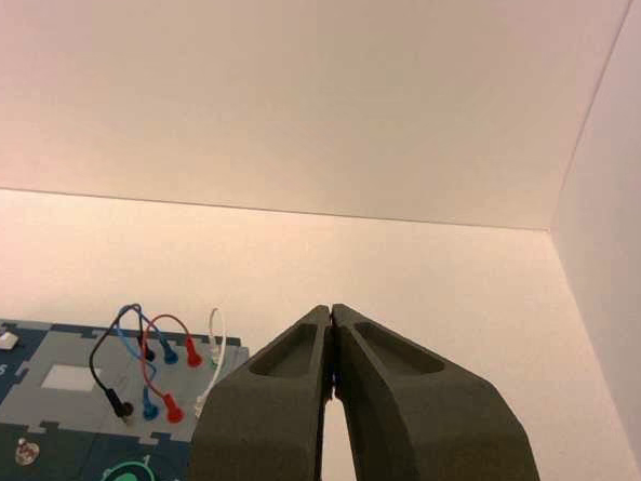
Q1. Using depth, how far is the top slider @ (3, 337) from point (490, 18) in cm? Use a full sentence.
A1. A string stretched from the top slider @ (3, 337) to point (490, 18) would measure 63.7 centimetres.

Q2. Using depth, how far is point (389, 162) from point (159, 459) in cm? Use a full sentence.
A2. A string stretched from point (389, 162) to point (159, 459) would measure 49.2 centimetres.

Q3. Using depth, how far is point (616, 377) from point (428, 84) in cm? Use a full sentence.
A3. A string stretched from point (616, 377) to point (428, 84) would measure 41.2 centimetres.

